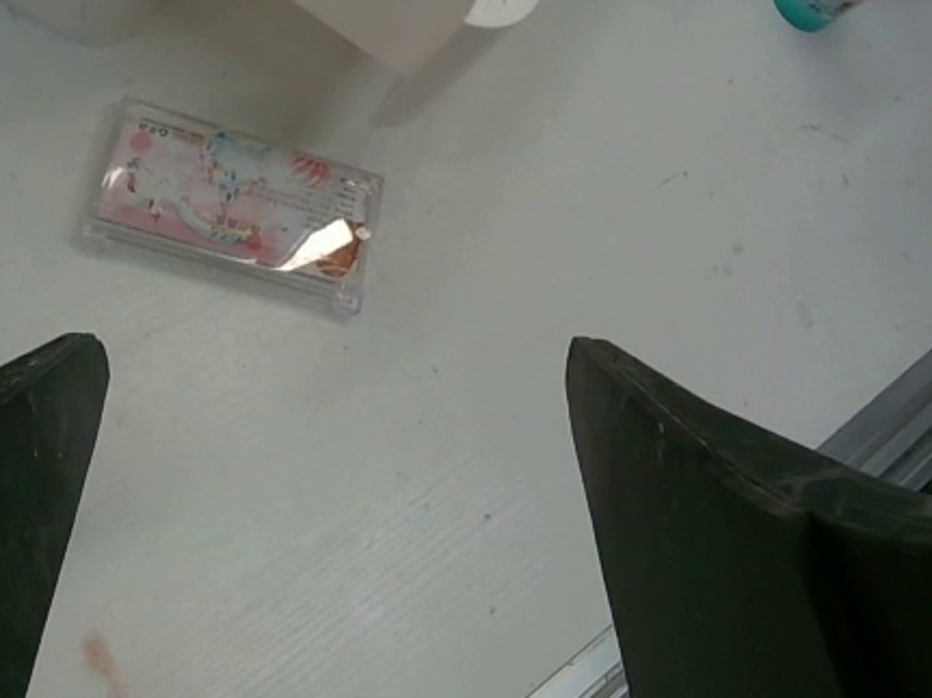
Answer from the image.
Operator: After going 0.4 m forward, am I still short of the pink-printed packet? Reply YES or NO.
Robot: NO
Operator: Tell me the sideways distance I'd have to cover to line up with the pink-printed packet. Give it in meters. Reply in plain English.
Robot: The side-to-side move that centers the gripper on the pink-printed packet is 0.064 m to the left.
